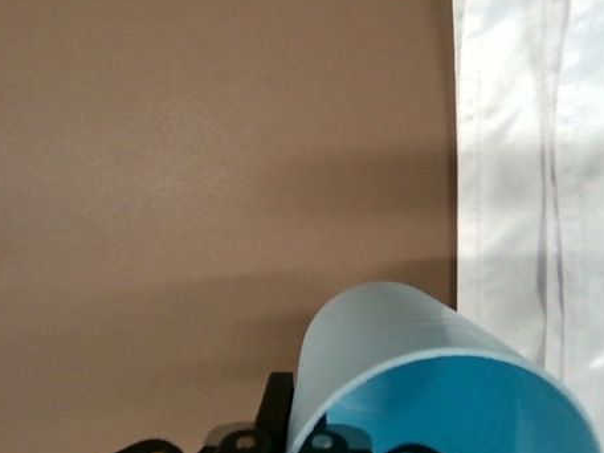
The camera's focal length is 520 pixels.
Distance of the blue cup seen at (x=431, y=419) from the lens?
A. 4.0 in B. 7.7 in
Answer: B. 7.7 in
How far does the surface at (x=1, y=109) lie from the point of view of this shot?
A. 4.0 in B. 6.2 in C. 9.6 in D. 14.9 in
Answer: C. 9.6 in
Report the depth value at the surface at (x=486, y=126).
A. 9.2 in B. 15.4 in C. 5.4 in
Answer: A. 9.2 in
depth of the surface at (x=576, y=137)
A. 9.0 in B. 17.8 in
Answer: A. 9.0 in
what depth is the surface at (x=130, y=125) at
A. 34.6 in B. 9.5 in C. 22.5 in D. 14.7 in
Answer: B. 9.5 in
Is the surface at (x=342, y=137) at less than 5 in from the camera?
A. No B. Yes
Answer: A. No
